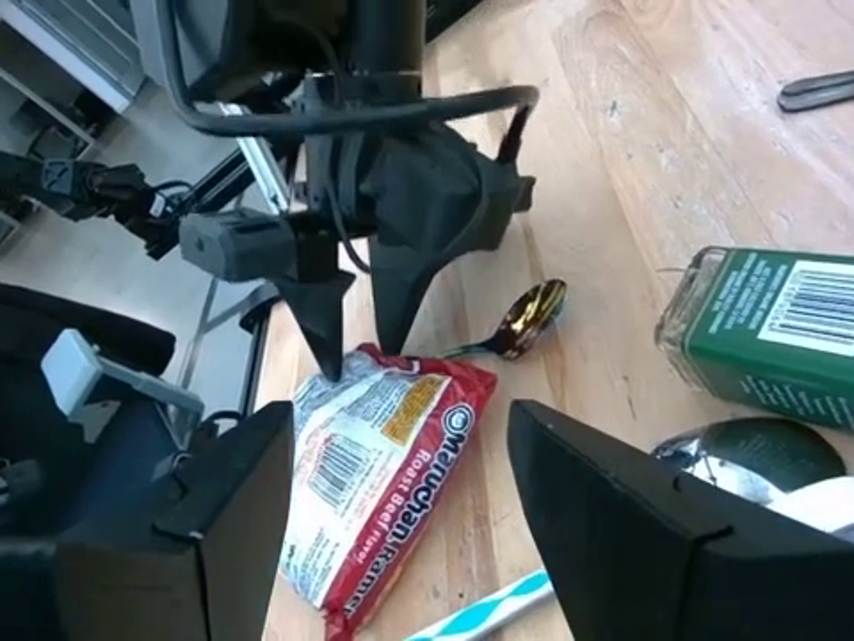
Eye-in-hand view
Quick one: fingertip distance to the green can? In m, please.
0.136 metres
